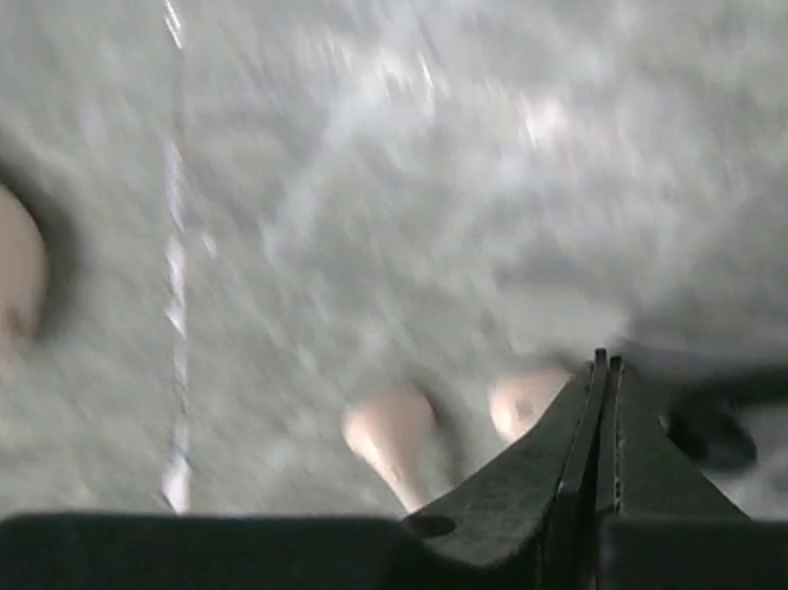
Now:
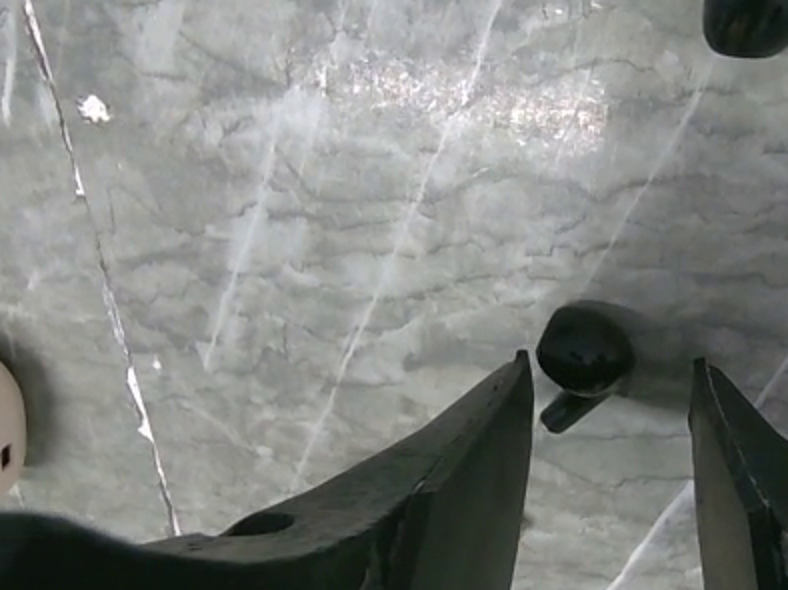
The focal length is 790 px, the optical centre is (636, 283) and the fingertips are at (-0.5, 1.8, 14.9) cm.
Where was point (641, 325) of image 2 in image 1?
[778, 267]
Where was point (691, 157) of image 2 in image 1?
out of view
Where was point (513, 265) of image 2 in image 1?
[652, 182]
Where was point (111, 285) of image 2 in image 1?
[181, 145]
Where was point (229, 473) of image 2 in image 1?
[259, 377]
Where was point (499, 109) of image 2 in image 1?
[684, 3]
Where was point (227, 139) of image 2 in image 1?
out of view
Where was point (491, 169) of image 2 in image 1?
[657, 70]
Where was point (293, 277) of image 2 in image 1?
[395, 163]
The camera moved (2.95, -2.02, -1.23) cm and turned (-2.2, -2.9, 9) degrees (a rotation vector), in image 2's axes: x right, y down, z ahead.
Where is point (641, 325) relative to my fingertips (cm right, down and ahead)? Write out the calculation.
Match in image 1: (778, 267)
Lens distortion: small
With the camera's turn undone = (778, 267) rotated by (2.2, 2.9, -9) degrees = (813, 211)
Parallax in x = 813 − 641 = 172 px
Pixels from centre = 813 − 636 = 177 px
Depth = (focal length × move right − pixels from centre × move ahead) ÷ parallax = (790 × 2.95 − 177 × (-1.23)) ÷ 172 = (2330.5 − (-217.71)) ÷ 172 = 2548.21 ÷ 172 = 14.8 cm
Right of the camera = (x − centre x) × depth ÷ focal length = (641 − 636) × 14.8 ÷ 790 = 0.1 cm
Down from the camera = (y − centre y) × depth ÷ focal length = (325 − 283) × 14.8 ÷ 790 = 0.8 cm
From the fingertips = (right, down, depth) − fingertips = (0.1, 0.8, 14.8) − (-0.5, 1.8, 14.9) = (0.6, -1.0, -0.1) cm
Between the fingers? maybe
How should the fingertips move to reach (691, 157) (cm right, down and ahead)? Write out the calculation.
Match in image 1: out of view, so can't triangulate
Depth by eye ≈ 13.0 cm
Right of the camera = (x − centre x) × depth ÷ focal length = (691 − 636) × 13.0 ÷ 790 = 0.9 cm
Down from the camera = (y − centre y) × depth ÷ focal length = (157 − 283) × 13.0 ÷ 790 = -2.1 cm
From the fingertips = (right, down, depth) − fingertips = (0.9, -2.1, 13.0) − (-0.5, 1.8, 14.9) = (1.4, -3.9, -1.9) cm
Between the fingers? no
